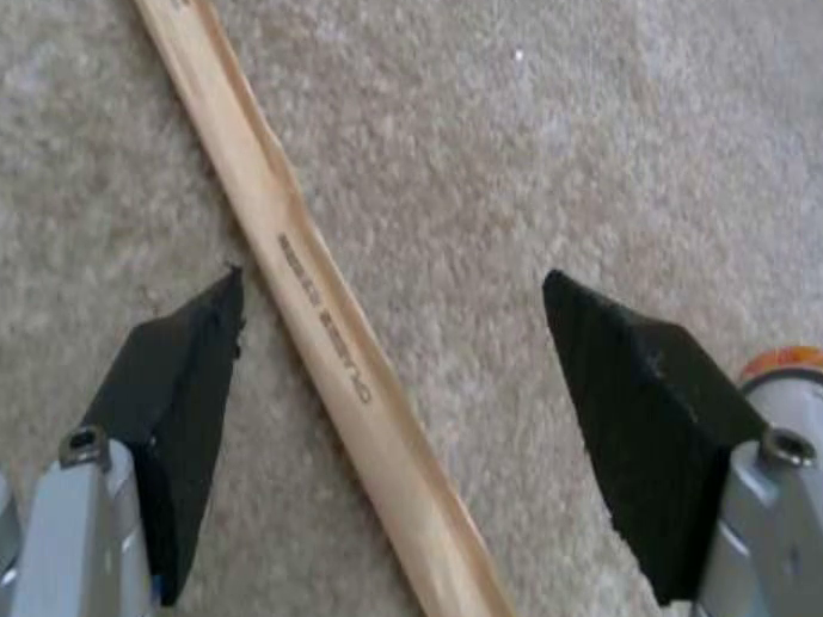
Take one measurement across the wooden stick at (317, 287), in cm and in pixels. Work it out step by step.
Actual span ≈ 1.8 cm
Edges: (276, 307), (342, 275)
Apparent span = √((342 − 276)² + (307 − 275)²) = 73 px
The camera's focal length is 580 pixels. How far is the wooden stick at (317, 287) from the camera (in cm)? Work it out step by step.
Depth = focal length × actual span / apparent span = 580 × 1.8 / 73 = 14.3 cm
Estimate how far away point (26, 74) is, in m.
0.138
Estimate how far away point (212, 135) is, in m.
0.150
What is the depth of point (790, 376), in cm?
20.6
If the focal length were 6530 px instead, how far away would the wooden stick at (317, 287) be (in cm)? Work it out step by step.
Depth = focal length × actual span / apparent span = 6530 × 1.8 / 73 = 161.0 cm
